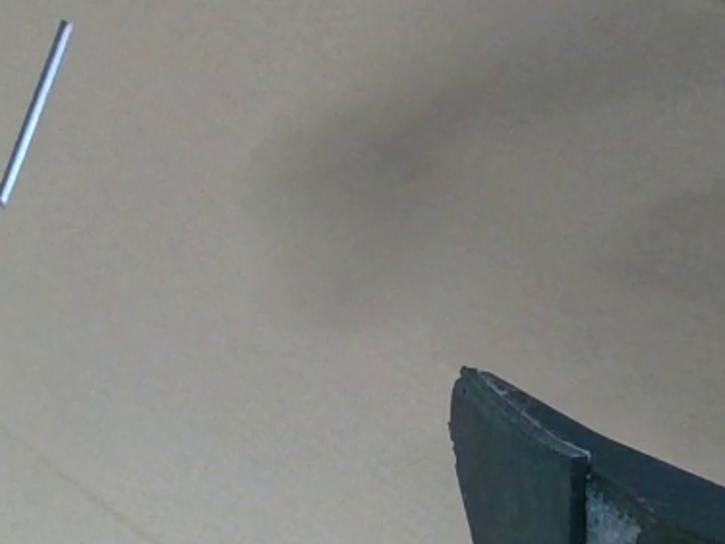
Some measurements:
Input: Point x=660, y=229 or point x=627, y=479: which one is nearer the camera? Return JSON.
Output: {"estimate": "point x=627, y=479"}
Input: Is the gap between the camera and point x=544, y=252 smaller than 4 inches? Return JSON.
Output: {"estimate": false}
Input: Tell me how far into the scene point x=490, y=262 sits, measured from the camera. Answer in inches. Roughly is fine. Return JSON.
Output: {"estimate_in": 8}
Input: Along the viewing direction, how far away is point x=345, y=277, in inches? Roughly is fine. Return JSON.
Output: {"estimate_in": 8}
